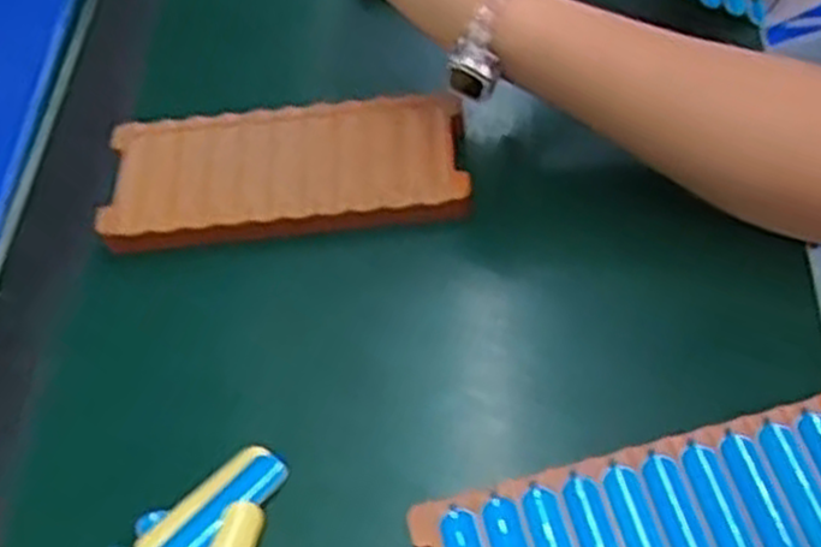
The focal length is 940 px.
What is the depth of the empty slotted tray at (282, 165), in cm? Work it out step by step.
Edges: (96, 210), (469, 172)
Actual size: about 18.2 cm
Size in pixels = sqrt((469 - 96)^2 + (210 - 172)^2) = 375 px
Distance from the camera = focal length * actual size / size in pixels = 940 * 18.2 / 375 = 45.6 cm
